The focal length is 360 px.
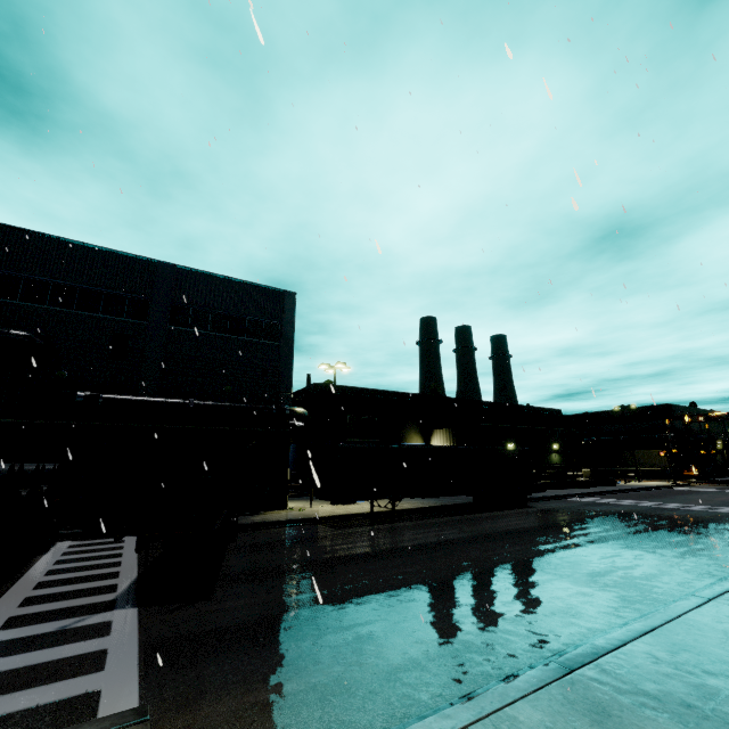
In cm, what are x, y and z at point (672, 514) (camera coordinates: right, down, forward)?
(1792, 871, 2120)

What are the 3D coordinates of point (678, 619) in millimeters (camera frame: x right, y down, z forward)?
(5741, 4657, 6668)

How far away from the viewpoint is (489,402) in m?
49.2

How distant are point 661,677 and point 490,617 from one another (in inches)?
121

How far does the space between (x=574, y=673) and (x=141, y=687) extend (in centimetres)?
610

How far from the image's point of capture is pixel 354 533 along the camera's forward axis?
1642 centimetres

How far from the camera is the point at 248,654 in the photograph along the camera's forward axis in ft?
20.1

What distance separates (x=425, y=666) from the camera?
5688 millimetres

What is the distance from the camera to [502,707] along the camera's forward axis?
4305mm

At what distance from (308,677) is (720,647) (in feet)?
20.9

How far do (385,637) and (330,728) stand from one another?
2.48m

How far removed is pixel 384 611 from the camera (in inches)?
309

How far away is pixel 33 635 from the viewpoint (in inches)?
272

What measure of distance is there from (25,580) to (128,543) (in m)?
4.74

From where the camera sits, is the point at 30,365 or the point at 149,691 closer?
the point at 149,691

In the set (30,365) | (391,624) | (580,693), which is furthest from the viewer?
(30,365)

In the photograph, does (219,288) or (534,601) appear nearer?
(534,601)

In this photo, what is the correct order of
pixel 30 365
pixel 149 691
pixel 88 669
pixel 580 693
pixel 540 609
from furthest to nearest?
pixel 30 365, pixel 540 609, pixel 88 669, pixel 149 691, pixel 580 693

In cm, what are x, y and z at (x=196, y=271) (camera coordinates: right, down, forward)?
(-1090, -602, 2366)

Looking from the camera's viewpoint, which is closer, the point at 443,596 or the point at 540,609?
the point at 540,609

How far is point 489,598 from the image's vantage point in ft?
27.9

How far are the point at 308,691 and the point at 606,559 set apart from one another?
35.8 ft

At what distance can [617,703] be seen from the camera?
4.38 m
